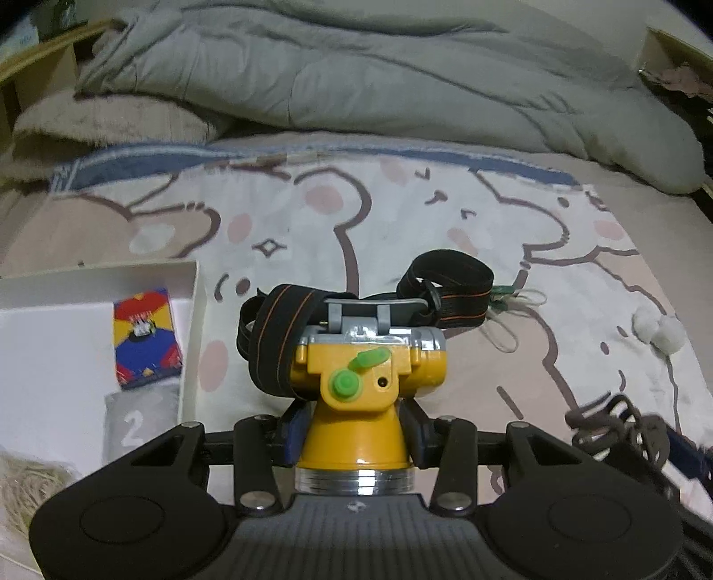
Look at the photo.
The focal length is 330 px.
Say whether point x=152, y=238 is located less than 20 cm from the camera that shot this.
No
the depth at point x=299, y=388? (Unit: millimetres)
Somewhere near 122 mm.
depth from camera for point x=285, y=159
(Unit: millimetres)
Roughly 393 mm.
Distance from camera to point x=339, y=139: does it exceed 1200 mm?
No
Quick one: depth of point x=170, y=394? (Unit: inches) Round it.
Roughly 9 in.
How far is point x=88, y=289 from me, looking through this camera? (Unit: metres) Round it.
Close to 0.26 m.
